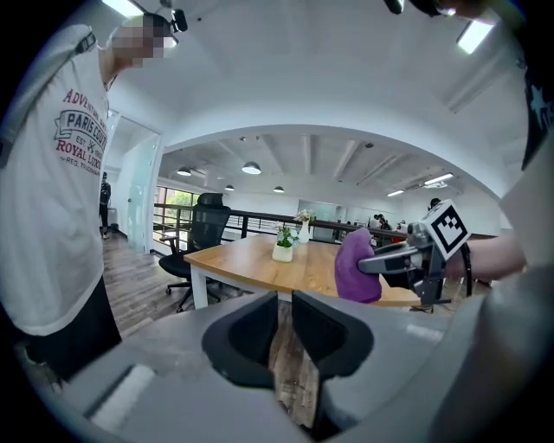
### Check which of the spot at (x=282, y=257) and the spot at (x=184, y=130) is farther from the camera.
the spot at (x=184, y=130)

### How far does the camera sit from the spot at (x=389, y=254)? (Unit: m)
0.176 meters

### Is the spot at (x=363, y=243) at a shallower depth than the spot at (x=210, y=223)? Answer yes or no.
yes

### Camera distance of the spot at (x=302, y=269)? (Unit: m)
0.601 meters

